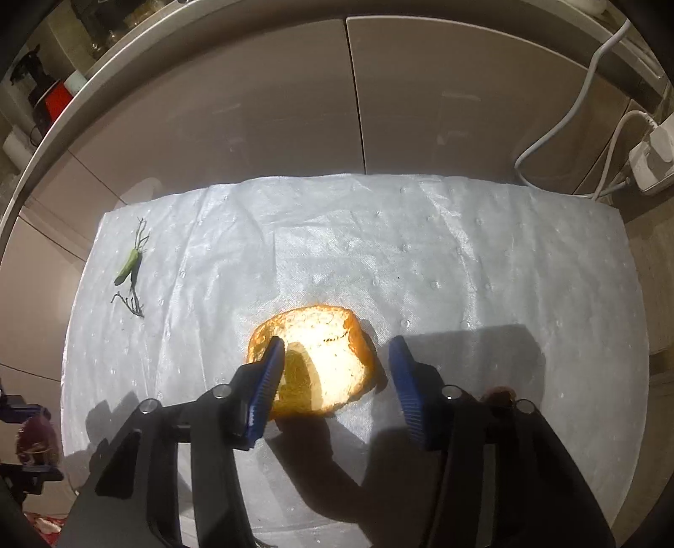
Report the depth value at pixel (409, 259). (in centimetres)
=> Looks like 14.5 centimetres.
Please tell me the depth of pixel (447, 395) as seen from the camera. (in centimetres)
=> 7.3 centimetres, roughly.
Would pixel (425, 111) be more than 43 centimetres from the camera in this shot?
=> no
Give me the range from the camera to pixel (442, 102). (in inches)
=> Pixel (442, 102) sits about 7.0 inches away.
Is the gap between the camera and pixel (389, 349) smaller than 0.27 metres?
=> yes
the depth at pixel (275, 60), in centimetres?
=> It's about 15.5 centimetres away.
